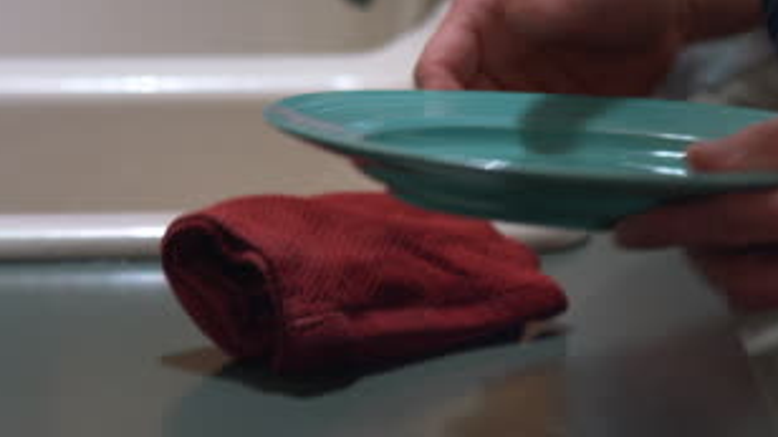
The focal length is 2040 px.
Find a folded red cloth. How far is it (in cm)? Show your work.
Position in the image: (349, 281)
Opposite edges: (162, 266), (562, 291)
Apparent span = √((562 - 162)² + (291 - 266)²) = 401 px
Real span ≈ 20.3 cm
Distance = focal length · real span / apparent span = 2040 · 20.3 / 401 = 103.3 cm
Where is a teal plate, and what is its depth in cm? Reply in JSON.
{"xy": [524, 152], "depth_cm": 92.0}
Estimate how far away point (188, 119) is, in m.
1.459
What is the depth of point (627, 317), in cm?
110.6
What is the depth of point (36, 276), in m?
1.121
